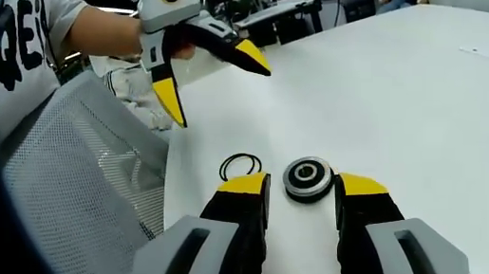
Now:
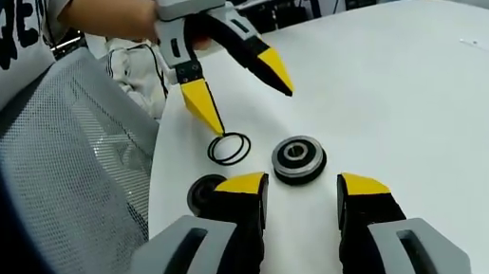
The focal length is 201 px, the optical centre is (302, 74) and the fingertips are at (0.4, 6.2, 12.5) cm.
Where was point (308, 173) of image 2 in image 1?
[317, 192]
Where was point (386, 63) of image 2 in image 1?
[388, 76]
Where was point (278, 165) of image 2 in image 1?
[289, 185]
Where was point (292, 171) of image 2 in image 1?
[303, 190]
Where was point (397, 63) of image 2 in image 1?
[398, 76]
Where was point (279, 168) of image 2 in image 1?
[290, 188]
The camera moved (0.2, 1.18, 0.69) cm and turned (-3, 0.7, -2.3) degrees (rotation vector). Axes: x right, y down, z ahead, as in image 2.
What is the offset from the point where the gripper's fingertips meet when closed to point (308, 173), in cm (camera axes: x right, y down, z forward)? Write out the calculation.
Same point in image 1: (317, 192)
Lens distortion: too large to triangulate
Depth by eye ≈ 13.6 cm
Right of the camera ≈ 0.5 cm
Down from the camera ≈ 7.4 cm
Offset = (right, down, depth) - fingertips = (0.5, 7.4, 13.6) - (0.4, 6.2, 12.5) = (0.1, 1.2, 1.1) cm
Between the fingers? maybe
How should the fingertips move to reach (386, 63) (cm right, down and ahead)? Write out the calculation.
Same point in image 1: (388, 76)
Lens distortion: small
Without the rotation = (388, 76) rotated by (3, -0.7, 2.3) degrees = (385, 69)
Parallax in y = 69 - 63 = 6 px, too small to triangulate
Depth by eye ≈ 29.8 cm
Right of the camera ≈ 13.4 cm
Down from the camera ≈ -1.8 cm
Offset = (right, down, depth) - fingertips = (13.4, -1.8, 29.8) - (0.4, 6.2, 12.5) = (13.0, -8.0, 17.3) cm
Between the fingers? no
